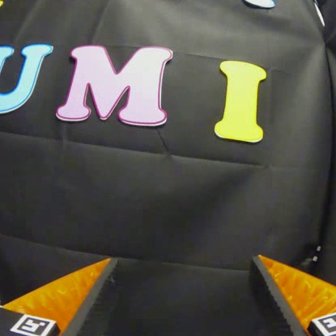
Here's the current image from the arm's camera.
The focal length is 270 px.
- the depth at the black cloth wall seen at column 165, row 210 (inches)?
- 30 inches.
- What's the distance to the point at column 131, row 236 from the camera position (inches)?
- 29 inches.
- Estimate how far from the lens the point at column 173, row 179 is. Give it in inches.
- 30 inches.
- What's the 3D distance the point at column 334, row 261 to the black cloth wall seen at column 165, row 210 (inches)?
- 23 inches.
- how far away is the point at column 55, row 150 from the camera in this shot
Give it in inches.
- 30 inches.
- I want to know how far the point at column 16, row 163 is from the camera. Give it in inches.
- 30 inches.
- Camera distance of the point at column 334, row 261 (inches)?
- 27 inches.
